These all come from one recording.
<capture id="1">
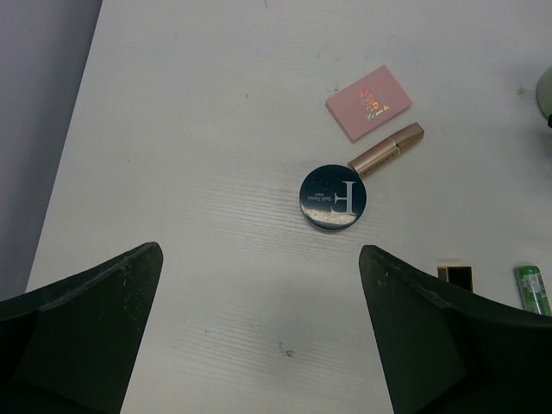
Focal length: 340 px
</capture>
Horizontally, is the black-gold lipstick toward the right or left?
Right

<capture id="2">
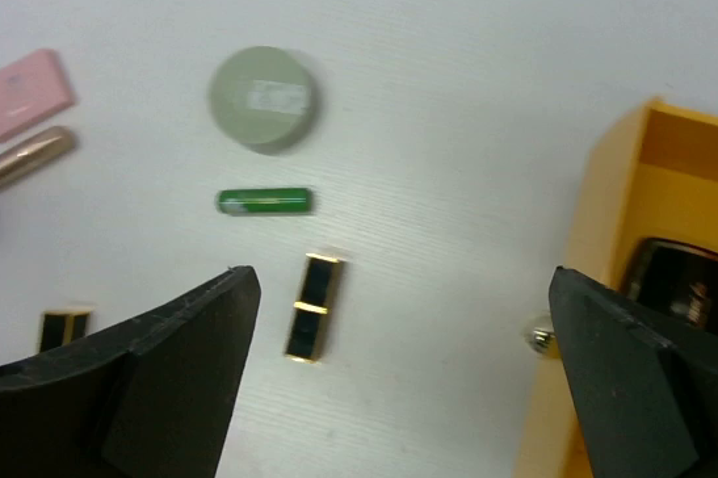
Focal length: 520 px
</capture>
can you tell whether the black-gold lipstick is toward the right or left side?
Left

